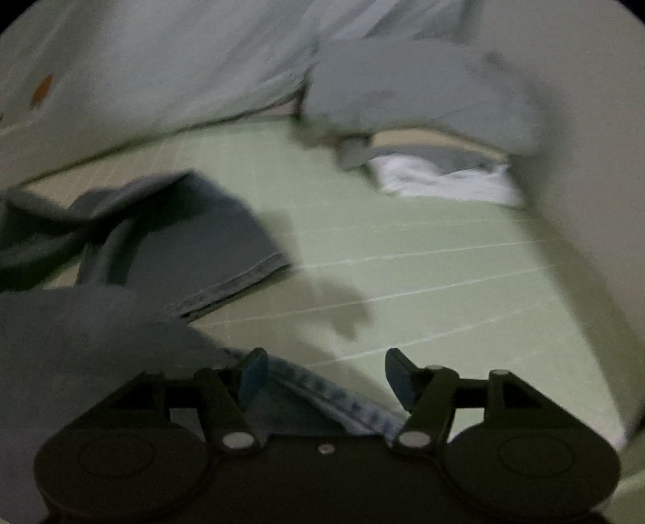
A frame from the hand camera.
Input: From this vantage point, how far off is the spot at pixel (x=453, y=98)? I need it in centimeters.
Output: 29.8
Input: The spot at pixel (x=341, y=38) or the spot at pixel (x=368, y=48): which one is farther away from the camera?
Output: spot at pixel (x=341, y=38)
Input: Say which is nearer to the lens: the spot at pixel (x=267, y=249) or the spot at pixel (x=398, y=72).
Output: spot at pixel (x=267, y=249)
Input: Which lies at a shorter distance from the camera: the spot at pixel (x=115, y=155) or the spot at pixel (x=388, y=102)?
Output: spot at pixel (x=388, y=102)
Input: what's the real distance the spot at pixel (x=453, y=98) to the spot at pixel (x=341, y=38)
I need it in centimeters.
Output: 24.2
